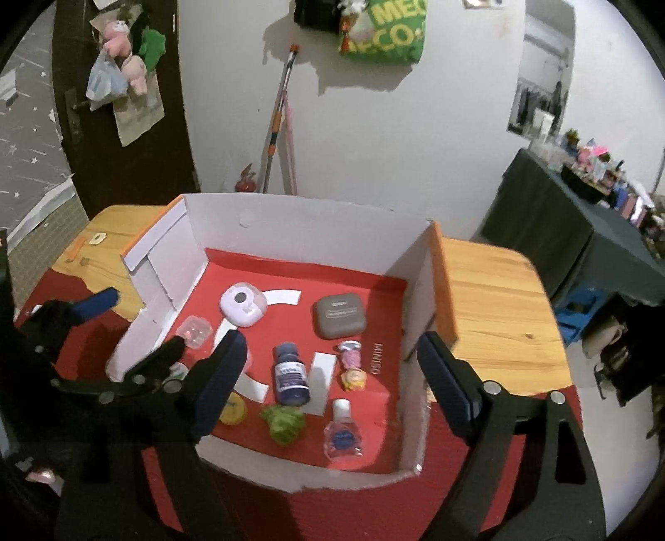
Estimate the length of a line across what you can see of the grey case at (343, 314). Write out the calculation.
Actual size ≈ 4.9 cm
Opposite edges: (316, 319), (364, 312)
Apparent size = √((364 − 316)² + (319 − 312)²) = 49 px
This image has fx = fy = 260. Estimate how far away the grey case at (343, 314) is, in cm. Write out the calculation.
Distance from the camera = focal length × actual size ÷ apparent size = 260 × 4.9 ÷ 49 = 26.0 cm
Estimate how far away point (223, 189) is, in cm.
154.5
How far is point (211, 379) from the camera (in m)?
0.073
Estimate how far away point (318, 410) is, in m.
0.199
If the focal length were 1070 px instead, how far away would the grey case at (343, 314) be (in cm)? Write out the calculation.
Distance from the camera = focal length × actual size ÷ apparent size = 1070 × 4.9 ÷ 49 = 107.0 cm
